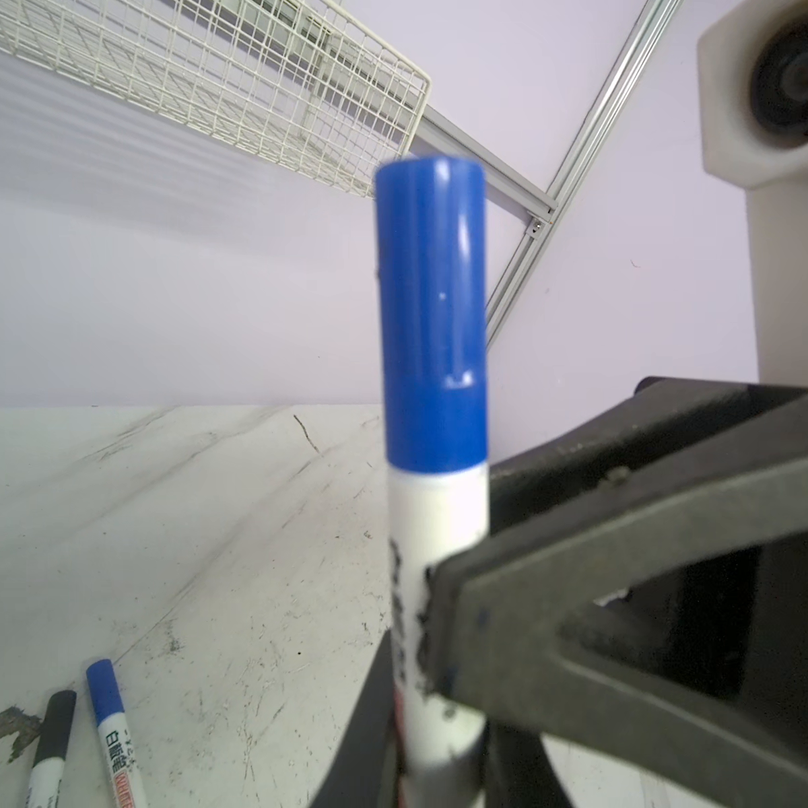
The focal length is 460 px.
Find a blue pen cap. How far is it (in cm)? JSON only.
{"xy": [427, 192], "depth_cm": 5.0}
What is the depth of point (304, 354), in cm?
59.7
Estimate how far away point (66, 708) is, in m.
0.27
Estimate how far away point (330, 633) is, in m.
0.40
